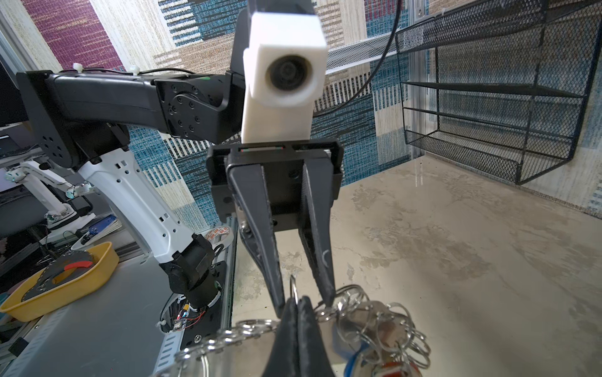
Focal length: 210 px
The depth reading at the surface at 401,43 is 58.0 cm.
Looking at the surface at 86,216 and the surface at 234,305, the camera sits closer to the surface at 234,305.
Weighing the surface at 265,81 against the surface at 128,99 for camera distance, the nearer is the surface at 265,81.
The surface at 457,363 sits 27.7 cm from the camera.
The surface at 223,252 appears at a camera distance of 61.2 cm.
